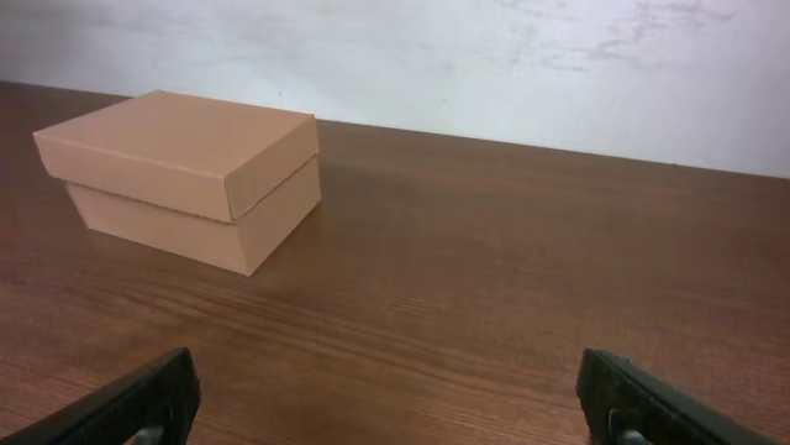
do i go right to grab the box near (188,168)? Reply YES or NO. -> NO.
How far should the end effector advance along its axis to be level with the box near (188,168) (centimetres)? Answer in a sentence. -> The gripper's remaining advance to be level with the box near (188,168) is 21.2cm.
